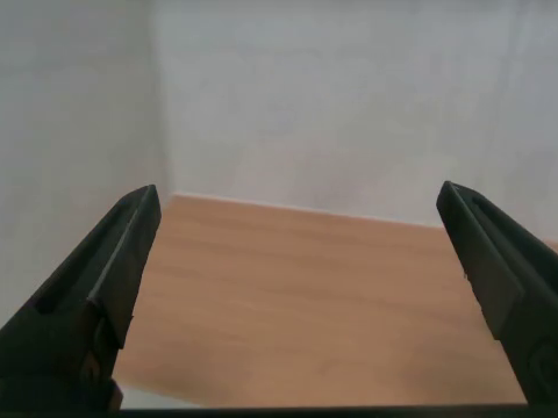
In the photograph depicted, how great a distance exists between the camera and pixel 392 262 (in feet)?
2.709

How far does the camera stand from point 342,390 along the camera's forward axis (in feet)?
1.752

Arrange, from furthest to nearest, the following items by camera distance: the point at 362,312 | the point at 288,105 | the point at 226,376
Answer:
1. the point at 288,105
2. the point at 362,312
3. the point at 226,376

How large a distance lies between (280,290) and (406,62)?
0.547m

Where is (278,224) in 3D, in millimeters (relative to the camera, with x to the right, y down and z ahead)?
(-1, 39, 944)

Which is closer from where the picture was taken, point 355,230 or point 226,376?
point 226,376

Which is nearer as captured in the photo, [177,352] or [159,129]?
[177,352]

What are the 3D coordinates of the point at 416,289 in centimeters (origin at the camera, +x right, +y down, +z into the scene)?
(27.4, 16.0, 74.9)

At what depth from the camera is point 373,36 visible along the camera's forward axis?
798 mm

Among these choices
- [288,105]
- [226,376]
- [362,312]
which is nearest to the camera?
[226,376]

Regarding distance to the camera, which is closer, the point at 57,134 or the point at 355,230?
the point at 57,134

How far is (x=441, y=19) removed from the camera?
2.489 feet

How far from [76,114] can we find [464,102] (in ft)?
2.586

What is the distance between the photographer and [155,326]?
62.4 cm

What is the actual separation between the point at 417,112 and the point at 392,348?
0.520 m

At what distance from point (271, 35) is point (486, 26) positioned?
43.8 centimetres

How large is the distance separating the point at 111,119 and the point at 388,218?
0.707 metres

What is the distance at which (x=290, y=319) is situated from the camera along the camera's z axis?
65.3 cm

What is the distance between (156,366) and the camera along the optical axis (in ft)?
1.824

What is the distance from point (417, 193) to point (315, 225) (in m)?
0.266

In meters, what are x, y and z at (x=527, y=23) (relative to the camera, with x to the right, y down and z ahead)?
(0.482, -0.360, 0.733)

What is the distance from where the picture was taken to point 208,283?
72.9cm

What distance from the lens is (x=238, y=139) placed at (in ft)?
3.193
